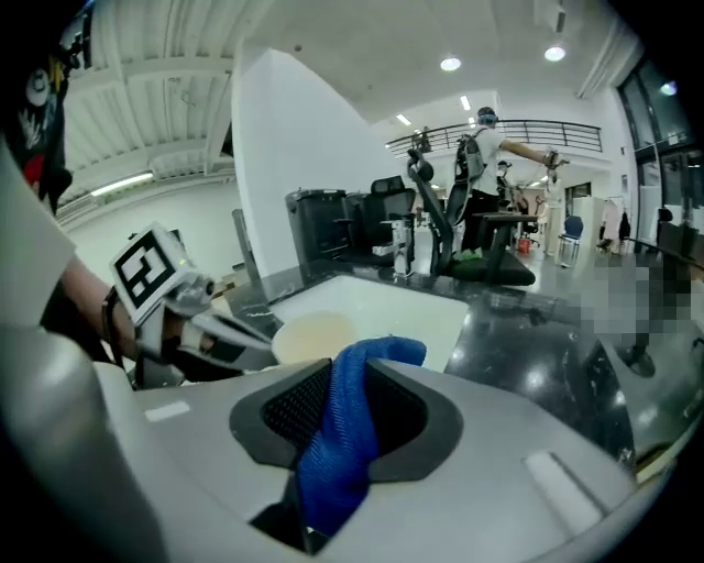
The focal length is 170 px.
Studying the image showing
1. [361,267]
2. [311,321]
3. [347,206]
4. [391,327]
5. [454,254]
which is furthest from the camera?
[347,206]

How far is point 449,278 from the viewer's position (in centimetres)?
45.4

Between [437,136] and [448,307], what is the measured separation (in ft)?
21.778

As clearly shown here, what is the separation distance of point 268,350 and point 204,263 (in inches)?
179.05

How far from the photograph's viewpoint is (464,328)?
0.828ft

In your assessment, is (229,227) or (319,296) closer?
(319,296)

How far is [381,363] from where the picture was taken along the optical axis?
0.095 meters

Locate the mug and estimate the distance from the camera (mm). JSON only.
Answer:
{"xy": [311, 335], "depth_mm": 150}

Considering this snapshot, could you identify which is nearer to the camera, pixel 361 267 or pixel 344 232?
pixel 361 267

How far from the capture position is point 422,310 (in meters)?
0.344

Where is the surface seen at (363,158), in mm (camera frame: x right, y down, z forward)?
(201, -1972, 2383)

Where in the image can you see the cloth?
(340, 439)

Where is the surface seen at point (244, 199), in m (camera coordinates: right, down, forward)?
(-0.665, -0.494, 0.875)

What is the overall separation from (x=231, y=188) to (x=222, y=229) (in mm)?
1056

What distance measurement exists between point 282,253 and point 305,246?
1.219 ft

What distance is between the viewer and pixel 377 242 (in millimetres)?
1662

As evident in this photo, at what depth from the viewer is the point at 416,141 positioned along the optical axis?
15.123 ft

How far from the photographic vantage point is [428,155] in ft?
14.672

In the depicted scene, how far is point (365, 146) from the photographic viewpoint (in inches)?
96.15
